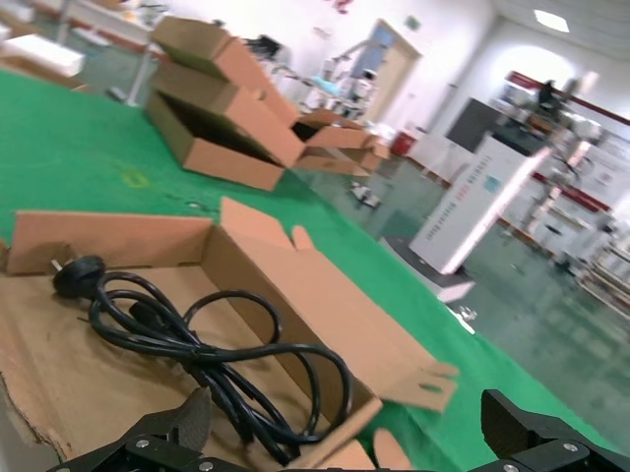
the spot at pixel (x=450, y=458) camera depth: 1.2ft
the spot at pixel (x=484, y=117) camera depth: 19.7ft
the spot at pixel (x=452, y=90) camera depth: 21.8ft
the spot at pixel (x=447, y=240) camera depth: 7.8ft
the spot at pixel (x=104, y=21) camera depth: 8.3ft
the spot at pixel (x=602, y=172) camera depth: 17.4ft
